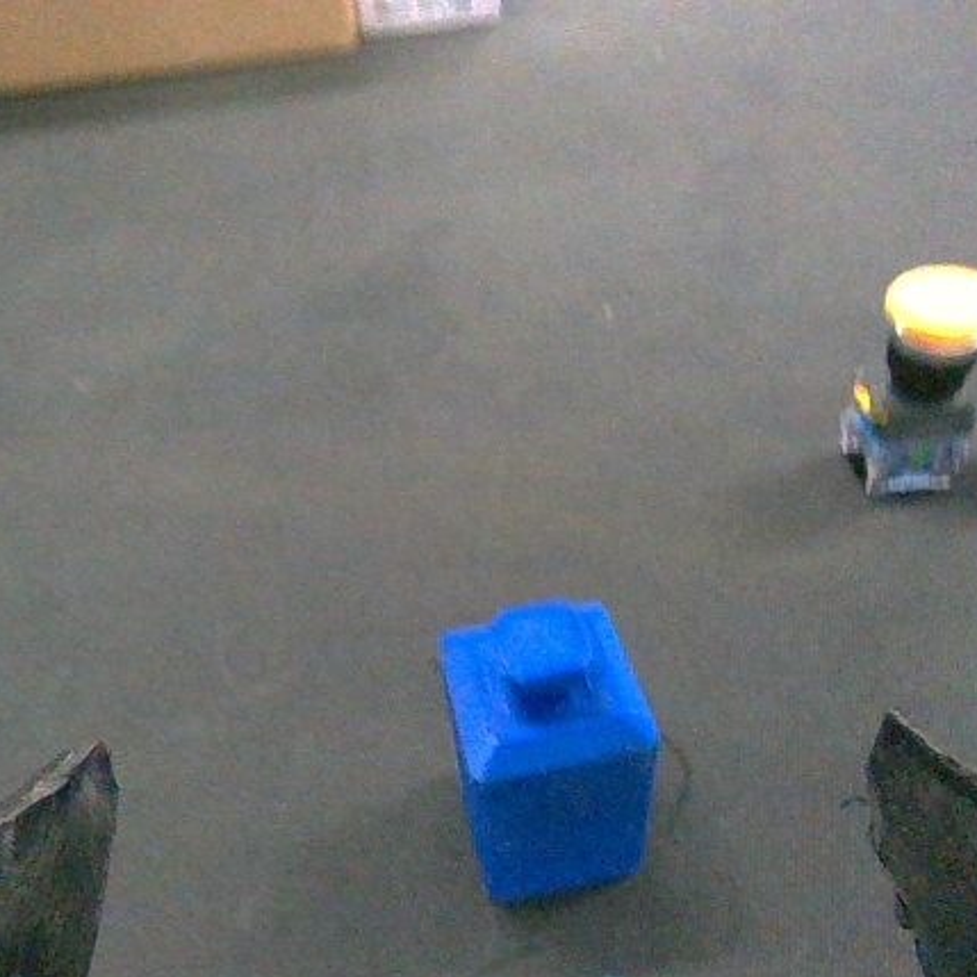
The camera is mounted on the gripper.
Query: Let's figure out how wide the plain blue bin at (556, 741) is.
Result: 1.8 inches
